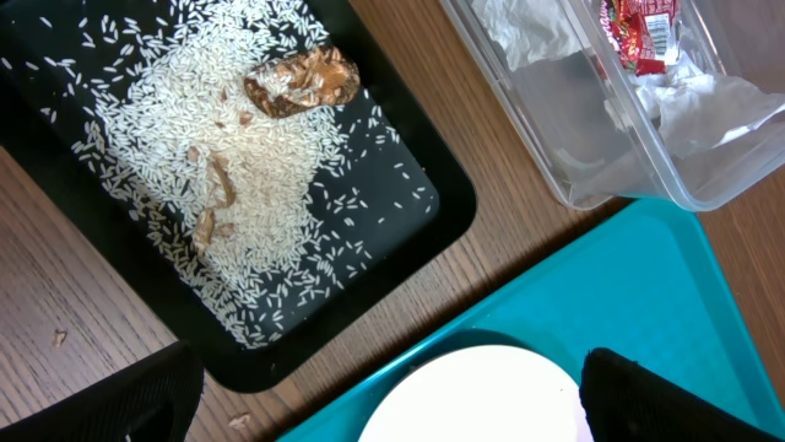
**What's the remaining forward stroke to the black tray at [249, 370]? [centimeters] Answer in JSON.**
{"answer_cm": 10.6}

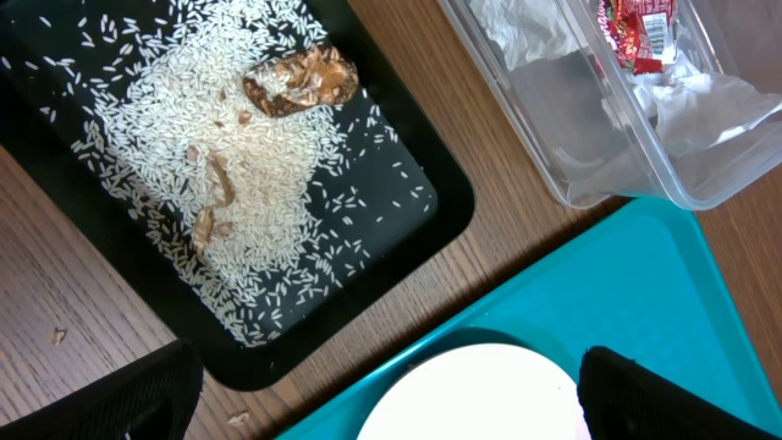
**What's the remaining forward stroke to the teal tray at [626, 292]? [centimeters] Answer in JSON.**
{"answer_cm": 19.0}

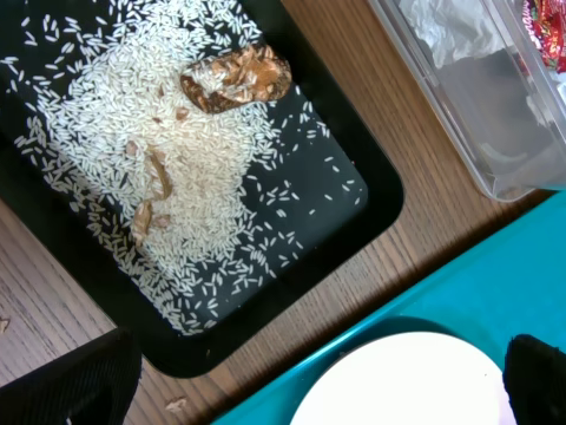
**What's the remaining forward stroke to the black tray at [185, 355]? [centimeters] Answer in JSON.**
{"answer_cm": 10.6}

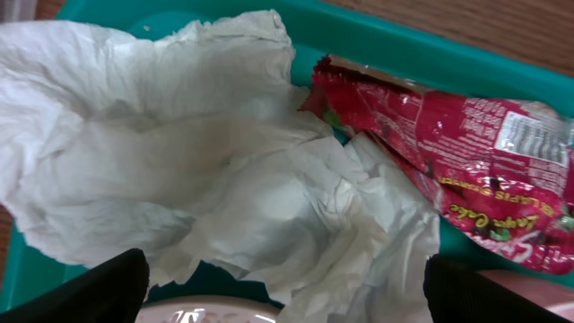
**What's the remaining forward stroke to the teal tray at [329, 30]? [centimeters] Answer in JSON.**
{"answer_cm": 6.4}

